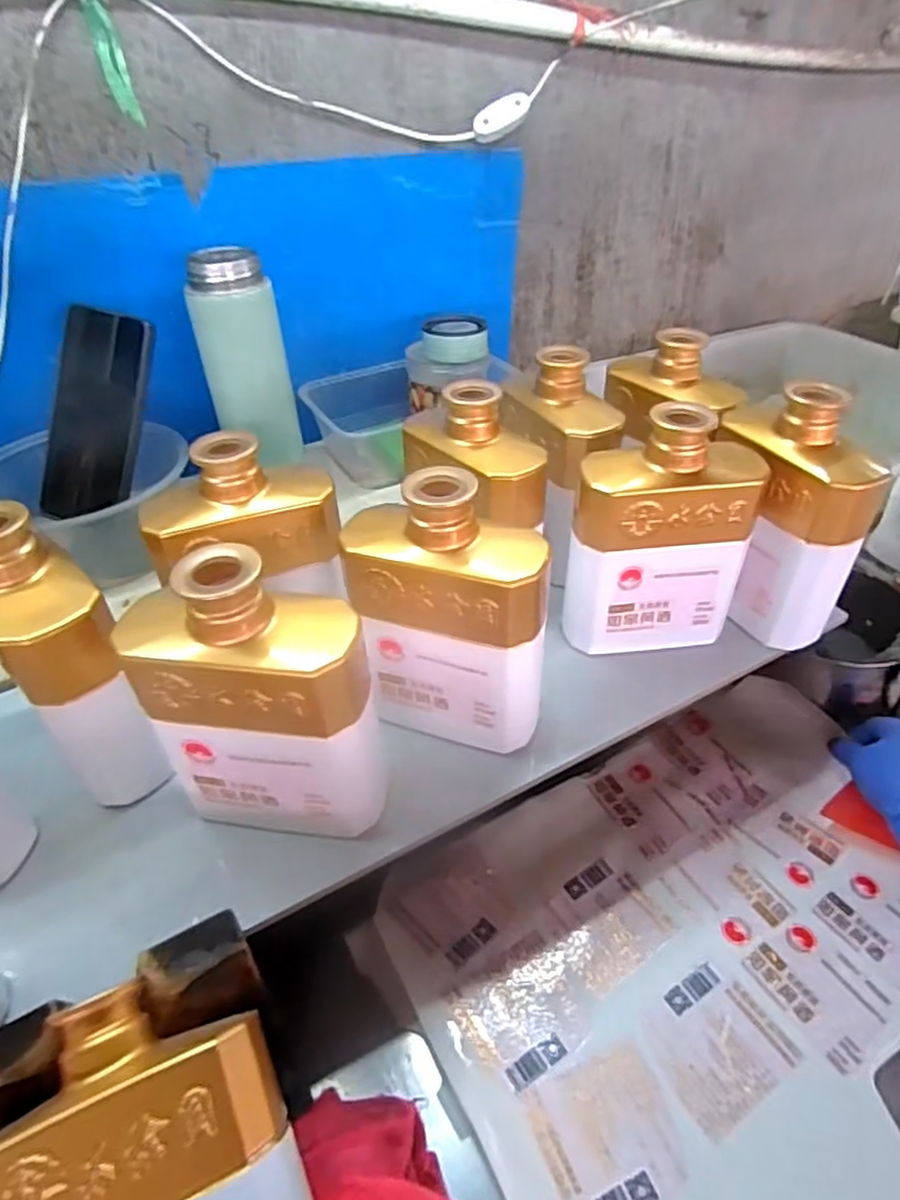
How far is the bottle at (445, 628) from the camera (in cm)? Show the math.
Opposite edges: (449, 466), (449, 741)
Physical span: about 15.4 cm
Span in pixels = 741 - 466 = 275 px
Focal length: about 660 px
Depth = focal length * physical span / span in pixels = 660 * 15.4 / 275 = 37.0 cm
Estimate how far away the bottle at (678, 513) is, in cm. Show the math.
Opposite edges: (665, 402), (665, 649)
Physical span: about 16.1 cm
Span in pixels = 649 - 402 = 247 px
Depth = focal length * physical span / span in pixels = 660 * 16.1 / 247 = 43.0 cm
